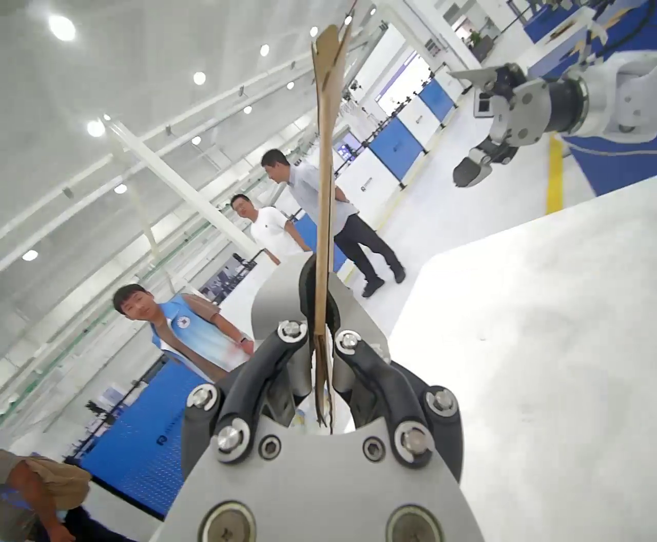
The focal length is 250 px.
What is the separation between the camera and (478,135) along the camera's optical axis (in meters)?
3.309

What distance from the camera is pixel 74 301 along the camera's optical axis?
12.464 ft

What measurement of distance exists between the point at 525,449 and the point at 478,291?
0.979ft

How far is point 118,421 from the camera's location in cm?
220.5

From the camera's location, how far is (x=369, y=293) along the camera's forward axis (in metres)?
2.483

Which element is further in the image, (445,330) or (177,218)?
(177,218)

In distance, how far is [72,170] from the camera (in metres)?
2.956

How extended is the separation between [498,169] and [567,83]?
2621 millimetres

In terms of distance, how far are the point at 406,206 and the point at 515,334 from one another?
142.72 inches

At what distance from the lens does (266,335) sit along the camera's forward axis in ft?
0.323

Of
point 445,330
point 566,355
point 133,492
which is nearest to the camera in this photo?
point 566,355

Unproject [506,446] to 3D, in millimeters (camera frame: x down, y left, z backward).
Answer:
(204, -225, -277)

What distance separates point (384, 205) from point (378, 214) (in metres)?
0.258

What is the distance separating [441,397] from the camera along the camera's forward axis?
0.071m

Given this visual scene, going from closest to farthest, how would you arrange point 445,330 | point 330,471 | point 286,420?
1. point 330,471
2. point 286,420
3. point 445,330

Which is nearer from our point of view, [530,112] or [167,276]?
[530,112]

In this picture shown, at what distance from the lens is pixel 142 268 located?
4.382m

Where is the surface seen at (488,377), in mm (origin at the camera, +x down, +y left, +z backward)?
(149, -252, -356)

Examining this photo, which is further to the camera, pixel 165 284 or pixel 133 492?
pixel 165 284

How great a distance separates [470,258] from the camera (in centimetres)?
57.7

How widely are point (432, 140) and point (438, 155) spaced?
1.006 metres

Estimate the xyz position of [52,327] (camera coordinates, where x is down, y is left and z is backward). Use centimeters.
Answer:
(80.1, 428.8, -363.0)

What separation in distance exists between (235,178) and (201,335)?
4.652 meters
